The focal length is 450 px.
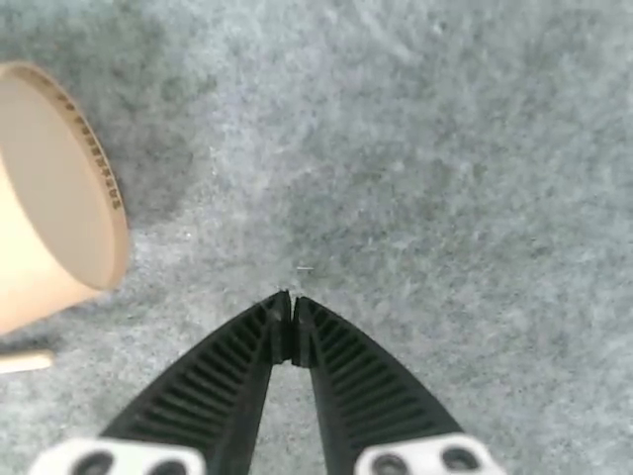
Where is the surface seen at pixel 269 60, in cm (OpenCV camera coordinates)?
(-1.2, -4.6, 12.1)

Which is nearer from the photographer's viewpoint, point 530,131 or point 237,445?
point 237,445

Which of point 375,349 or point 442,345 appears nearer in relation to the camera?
point 375,349

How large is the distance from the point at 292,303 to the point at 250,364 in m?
0.04

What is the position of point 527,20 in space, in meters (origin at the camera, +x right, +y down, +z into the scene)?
(0.056, -0.056, 0.118)

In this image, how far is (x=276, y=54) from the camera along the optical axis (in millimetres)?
120

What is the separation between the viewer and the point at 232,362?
4.02 inches

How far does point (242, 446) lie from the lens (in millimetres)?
92

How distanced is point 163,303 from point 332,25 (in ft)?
0.31

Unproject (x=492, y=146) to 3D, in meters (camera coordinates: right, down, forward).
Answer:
(0.050, -0.024, 0.126)

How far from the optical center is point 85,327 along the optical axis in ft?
0.46

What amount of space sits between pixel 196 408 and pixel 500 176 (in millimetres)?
100

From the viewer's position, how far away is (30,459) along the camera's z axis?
6.00 inches

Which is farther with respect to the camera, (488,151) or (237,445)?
(488,151)

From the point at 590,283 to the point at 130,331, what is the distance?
142mm

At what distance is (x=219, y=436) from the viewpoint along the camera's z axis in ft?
0.27

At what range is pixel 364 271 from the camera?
13.5 cm

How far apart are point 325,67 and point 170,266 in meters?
0.07

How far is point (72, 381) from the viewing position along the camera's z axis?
14.5 centimetres

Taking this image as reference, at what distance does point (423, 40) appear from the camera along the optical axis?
0.12 m

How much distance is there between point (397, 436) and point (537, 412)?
0.09 m
